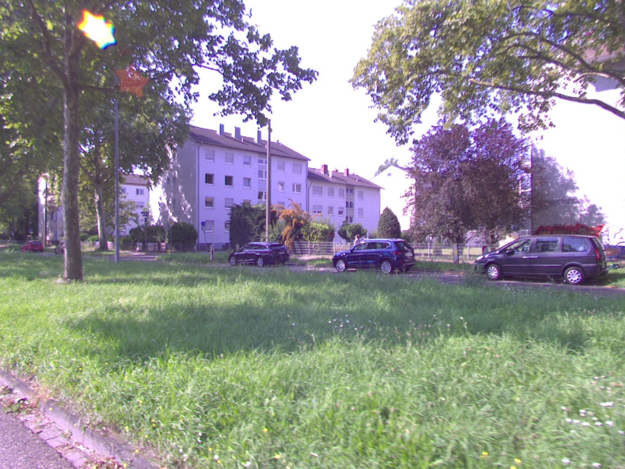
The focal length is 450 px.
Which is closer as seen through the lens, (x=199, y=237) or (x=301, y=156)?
(x=199, y=237)

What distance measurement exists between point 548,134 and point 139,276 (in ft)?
90.0

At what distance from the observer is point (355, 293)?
322 inches

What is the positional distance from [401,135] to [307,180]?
45926mm

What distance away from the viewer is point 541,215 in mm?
29569

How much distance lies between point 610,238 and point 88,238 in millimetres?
60202

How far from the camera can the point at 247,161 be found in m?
58.5

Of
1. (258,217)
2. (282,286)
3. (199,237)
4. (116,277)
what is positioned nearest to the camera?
(282,286)

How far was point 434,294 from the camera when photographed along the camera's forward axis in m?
7.77

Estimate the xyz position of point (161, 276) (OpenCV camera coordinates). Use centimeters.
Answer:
(-390, 105, 1177)

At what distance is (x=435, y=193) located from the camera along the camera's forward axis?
30.5 m

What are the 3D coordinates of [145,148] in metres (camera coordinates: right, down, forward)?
(-15.57, -7.80, 42.44)

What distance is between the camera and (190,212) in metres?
53.7

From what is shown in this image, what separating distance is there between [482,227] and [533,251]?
1201 cm

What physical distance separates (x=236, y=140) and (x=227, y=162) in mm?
6035

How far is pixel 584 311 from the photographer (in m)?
6.19

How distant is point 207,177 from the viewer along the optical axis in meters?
55.7

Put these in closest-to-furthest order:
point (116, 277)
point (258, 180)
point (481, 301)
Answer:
point (481, 301) < point (116, 277) < point (258, 180)

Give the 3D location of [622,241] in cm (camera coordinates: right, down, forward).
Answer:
(1814, 38, 2633)

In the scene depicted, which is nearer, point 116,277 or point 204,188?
point 116,277

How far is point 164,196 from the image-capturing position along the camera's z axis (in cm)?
5828

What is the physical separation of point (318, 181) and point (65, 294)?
60.2 m

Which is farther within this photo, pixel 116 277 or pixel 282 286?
pixel 116 277
